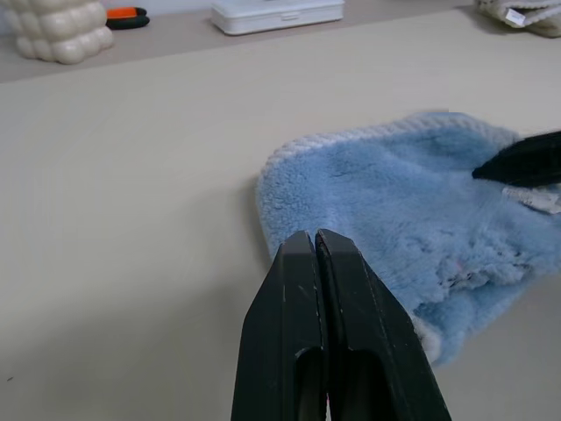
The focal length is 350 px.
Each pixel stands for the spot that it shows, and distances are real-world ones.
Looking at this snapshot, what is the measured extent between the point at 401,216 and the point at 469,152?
7.2 cm

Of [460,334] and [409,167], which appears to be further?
[409,167]

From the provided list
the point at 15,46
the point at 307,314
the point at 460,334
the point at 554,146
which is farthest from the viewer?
the point at 15,46

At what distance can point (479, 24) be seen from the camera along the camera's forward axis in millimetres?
520

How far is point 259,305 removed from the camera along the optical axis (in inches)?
2.61

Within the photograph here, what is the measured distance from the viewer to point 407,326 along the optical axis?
6.3cm

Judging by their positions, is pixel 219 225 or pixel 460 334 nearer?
pixel 460 334

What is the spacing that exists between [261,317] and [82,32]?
47.4 cm

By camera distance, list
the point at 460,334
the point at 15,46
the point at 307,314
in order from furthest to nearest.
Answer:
1. the point at 15,46
2. the point at 460,334
3. the point at 307,314

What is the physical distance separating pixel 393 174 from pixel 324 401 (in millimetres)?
143

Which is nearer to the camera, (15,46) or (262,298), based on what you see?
(262,298)

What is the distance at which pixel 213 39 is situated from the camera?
470mm

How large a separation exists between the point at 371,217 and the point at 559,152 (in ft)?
0.320

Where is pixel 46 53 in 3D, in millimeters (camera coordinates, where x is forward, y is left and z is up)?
(402, 275, 188)

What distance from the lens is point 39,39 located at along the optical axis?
0.395 metres

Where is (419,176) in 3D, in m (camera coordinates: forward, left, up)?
(0.189, -0.077, 0.020)

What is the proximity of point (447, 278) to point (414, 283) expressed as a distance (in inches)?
0.56

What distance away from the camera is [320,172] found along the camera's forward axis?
17.6 centimetres

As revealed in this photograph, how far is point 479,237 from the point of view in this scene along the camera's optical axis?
0.150 m

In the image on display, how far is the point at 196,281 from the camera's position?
172 millimetres

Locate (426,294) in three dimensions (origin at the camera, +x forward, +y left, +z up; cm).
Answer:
(12.1, -5.2, -2.9)

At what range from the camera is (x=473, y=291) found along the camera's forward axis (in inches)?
5.14
